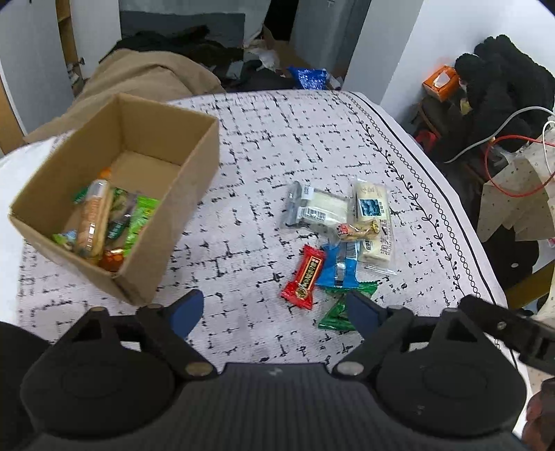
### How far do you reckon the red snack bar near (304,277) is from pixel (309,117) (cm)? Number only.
30.9

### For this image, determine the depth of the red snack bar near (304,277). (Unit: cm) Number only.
26.6

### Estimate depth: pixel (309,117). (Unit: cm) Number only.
43.7

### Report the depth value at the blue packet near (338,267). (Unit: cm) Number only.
25.6

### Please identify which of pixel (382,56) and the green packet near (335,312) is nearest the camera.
green packet near (335,312)

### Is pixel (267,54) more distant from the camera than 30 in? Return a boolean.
true

